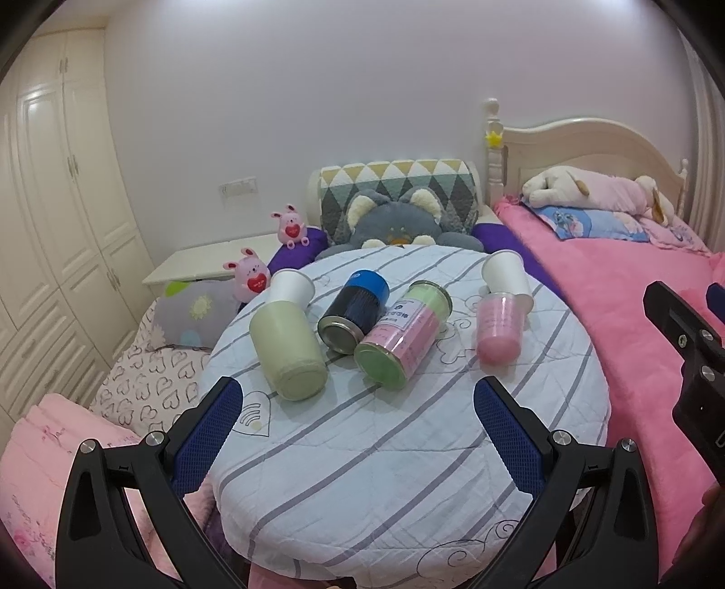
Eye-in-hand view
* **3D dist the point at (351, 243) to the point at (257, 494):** 916 mm
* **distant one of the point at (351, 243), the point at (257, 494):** the point at (351, 243)
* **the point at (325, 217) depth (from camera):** 1120 mm
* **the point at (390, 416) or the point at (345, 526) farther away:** the point at (390, 416)
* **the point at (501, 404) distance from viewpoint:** 83 mm
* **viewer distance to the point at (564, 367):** 260 mm
